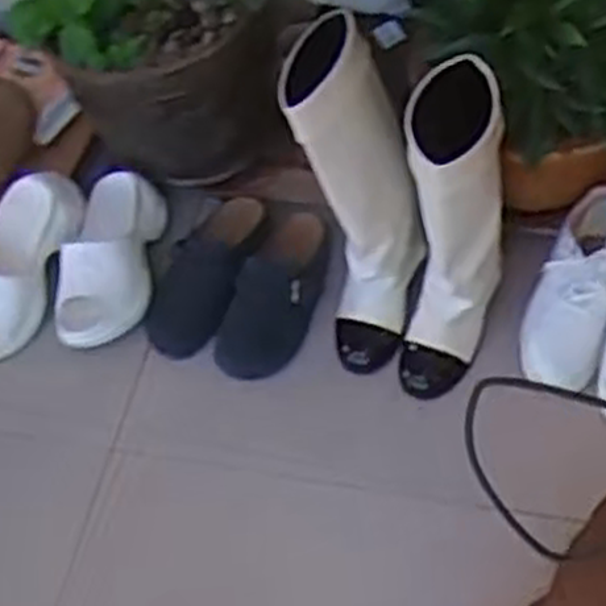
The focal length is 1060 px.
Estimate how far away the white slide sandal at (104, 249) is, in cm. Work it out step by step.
Opposite edges: (128, 170), (89, 348)
True size across the line of sight ≈ 23.5 cm
Apparent size = √((128 − 89)² + (348 − 170)²) = 182 px
Depth = focal length × true size ÷ apparent size = 1060 × 23.5 ÷ 182 = 136.9 cm
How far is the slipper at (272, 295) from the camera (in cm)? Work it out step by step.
Opposite edges: (307, 211), (243, 380)
True size across the line of sight ≈ 23.1 cm
Apparent size = √((307 − 243)² + (380 − 211)²) = 181 px
Depth = focal length × true size ÷ apparent size = 1060 × 23.1 ÷ 181 = 135.3 cm
